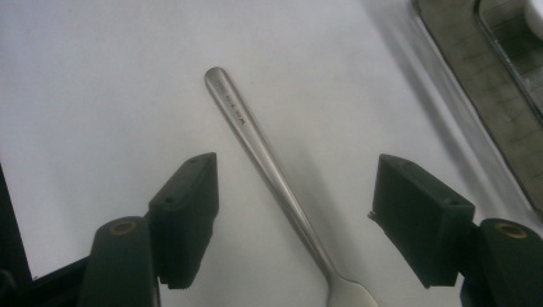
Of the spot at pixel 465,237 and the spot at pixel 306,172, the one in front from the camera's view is the spot at pixel 465,237.
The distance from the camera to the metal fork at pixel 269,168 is 5.9 inches.
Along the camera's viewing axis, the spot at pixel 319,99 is 6.1 inches out.
